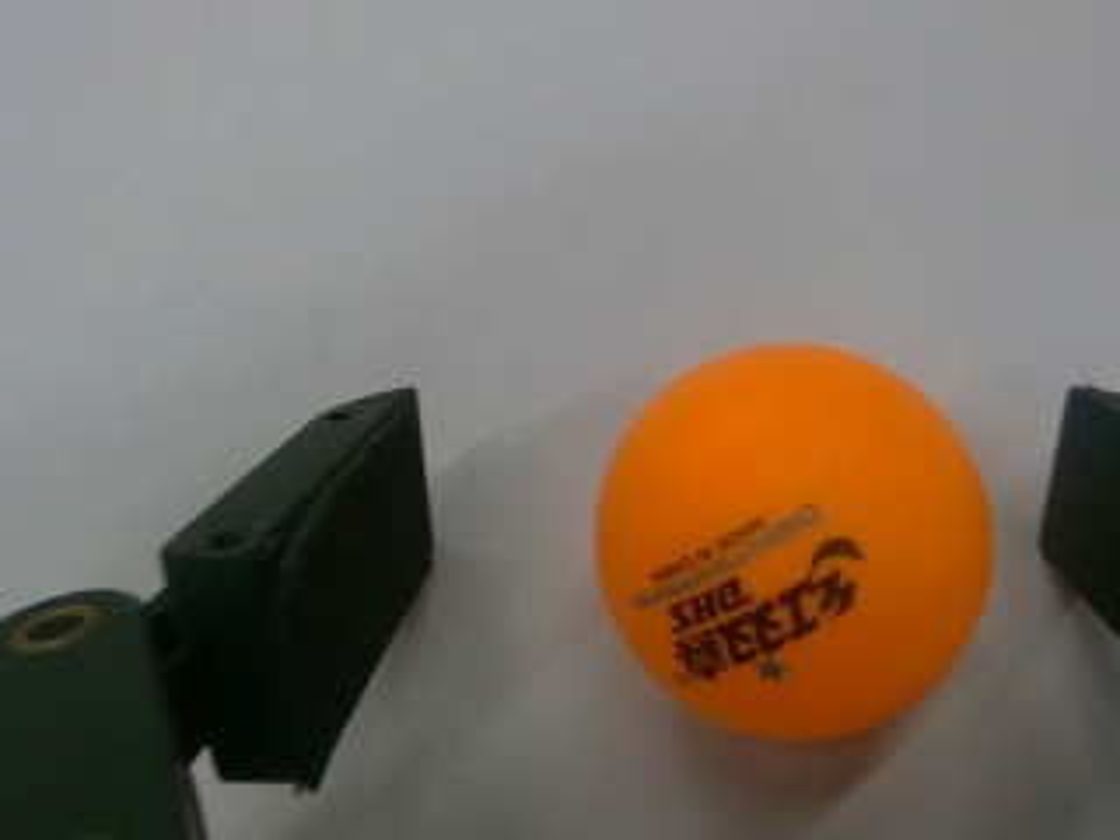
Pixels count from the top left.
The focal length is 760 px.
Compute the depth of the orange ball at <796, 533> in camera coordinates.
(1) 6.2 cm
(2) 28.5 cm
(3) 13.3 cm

1

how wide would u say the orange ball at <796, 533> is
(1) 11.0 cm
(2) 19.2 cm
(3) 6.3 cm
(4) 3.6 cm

4

